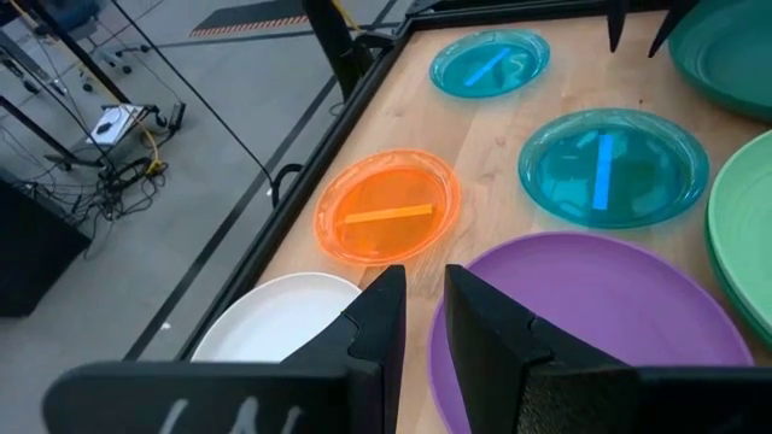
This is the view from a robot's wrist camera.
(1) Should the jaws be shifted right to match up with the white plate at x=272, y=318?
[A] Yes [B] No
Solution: [B] No
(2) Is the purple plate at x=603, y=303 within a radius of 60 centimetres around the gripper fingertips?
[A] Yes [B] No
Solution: [A] Yes
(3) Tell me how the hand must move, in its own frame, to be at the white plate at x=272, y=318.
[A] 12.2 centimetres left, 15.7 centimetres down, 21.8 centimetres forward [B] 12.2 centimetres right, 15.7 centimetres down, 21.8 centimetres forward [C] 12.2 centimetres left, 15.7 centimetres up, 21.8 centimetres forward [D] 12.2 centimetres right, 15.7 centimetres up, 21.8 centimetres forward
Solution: [A] 12.2 centimetres left, 15.7 centimetres down, 21.8 centimetres forward
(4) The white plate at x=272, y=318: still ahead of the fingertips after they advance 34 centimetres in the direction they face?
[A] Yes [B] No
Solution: [B] No
